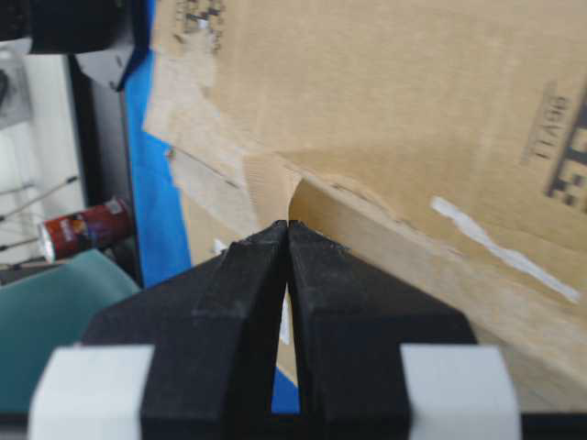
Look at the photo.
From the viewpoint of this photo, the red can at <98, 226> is 0.762 m away.
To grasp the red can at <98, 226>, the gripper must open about 0.048 m.
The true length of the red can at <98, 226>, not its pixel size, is 0.117 m.
